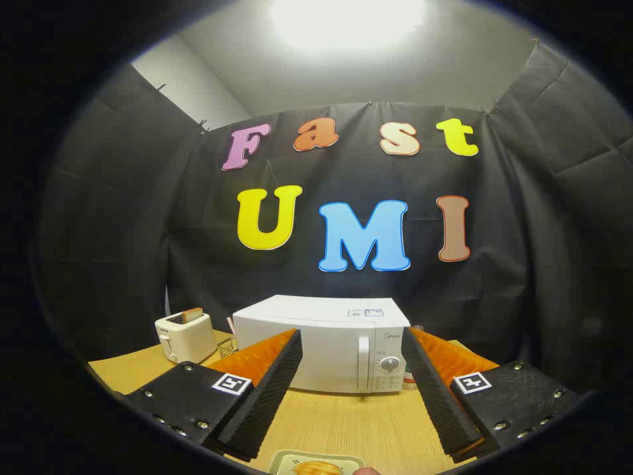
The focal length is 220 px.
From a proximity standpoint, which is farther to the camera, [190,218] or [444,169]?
[190,218]

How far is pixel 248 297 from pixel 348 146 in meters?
0.856

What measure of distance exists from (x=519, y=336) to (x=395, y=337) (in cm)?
67.5

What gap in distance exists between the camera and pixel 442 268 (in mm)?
677

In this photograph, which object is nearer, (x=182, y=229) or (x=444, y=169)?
(x=444, y=169)

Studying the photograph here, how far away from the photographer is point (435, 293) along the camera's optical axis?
667mm

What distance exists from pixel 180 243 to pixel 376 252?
0.946 metres

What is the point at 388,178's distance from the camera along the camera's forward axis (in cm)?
79.8

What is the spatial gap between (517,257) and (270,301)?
900 millimetres

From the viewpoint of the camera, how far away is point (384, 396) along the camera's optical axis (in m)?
0.352

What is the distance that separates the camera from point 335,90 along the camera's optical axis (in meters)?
1.832

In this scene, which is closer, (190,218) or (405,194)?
(405,194)

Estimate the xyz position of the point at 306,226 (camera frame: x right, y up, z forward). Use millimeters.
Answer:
(-38, 49, 845)

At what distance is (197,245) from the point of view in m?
0.935

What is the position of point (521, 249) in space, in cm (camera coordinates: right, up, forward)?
(77.4, -4.4, 54.9)

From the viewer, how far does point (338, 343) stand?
0.372m

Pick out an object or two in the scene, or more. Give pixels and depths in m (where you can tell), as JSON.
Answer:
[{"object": "small wire rack", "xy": [227, 345]}, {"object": "wooden table", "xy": [349, 422]}, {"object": "white microwave", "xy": [323, 343], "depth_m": 0.379}, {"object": "white toaster", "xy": [184, 336], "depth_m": 0.463}, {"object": "pale tray", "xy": [286, 461]}, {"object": "vertical handle", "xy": [362, 363], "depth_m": 0.354}]

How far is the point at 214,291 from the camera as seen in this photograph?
34.46 inches
